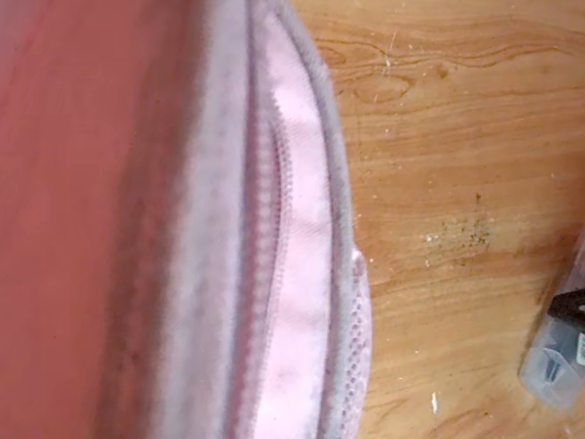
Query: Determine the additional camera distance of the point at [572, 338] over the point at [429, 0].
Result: I'd say 7 cm.
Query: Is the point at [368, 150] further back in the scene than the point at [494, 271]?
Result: no
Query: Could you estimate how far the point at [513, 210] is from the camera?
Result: Somewhere near 48 cm.
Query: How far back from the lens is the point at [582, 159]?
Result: Approximately 54 cm.
